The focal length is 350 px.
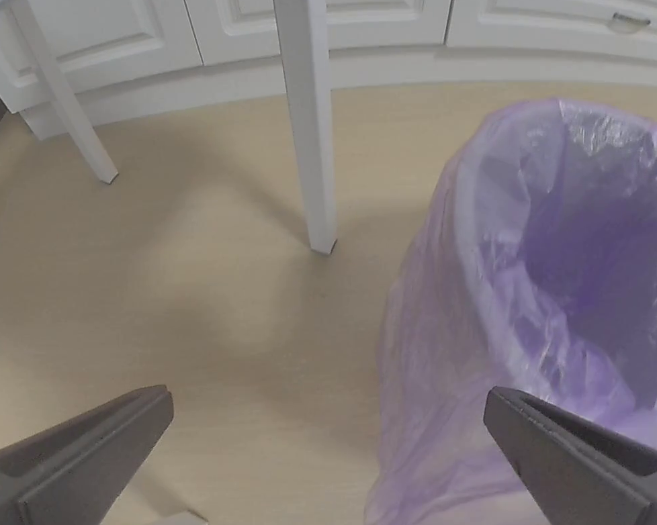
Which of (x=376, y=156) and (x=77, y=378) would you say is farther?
(x=376, y=156)

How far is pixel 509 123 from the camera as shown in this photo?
17.3 cm

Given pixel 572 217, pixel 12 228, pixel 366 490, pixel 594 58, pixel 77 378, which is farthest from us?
pixel 594 58

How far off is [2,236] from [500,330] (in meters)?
0.685

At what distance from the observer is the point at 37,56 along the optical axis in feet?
0.948

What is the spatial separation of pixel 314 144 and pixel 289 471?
0.293 meters

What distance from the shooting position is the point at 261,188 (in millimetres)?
469

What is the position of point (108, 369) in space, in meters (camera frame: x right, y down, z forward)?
(-0.246, 0.126, 0.349)

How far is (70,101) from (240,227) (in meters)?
0.288

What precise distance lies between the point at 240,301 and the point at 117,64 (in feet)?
1.425

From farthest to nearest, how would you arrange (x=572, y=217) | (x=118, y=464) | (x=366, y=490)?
(x=366, y=490)
(x=572, y=217)
(x=118, y=464)

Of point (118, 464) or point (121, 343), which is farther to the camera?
point (121, 343)

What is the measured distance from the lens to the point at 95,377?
344mm

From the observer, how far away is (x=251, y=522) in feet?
0.921

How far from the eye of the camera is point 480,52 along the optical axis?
0.523 meters

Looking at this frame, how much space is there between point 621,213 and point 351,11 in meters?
0.452

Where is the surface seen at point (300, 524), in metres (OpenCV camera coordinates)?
(-0.024, 0.241, 0.280)

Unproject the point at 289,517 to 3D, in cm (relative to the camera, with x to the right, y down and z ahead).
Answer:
(-3.4, 23.6, 28.3)

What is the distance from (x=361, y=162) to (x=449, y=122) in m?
0.179

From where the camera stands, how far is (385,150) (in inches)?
19.60

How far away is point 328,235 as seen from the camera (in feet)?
1.226

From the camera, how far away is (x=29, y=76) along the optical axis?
16.69 inches
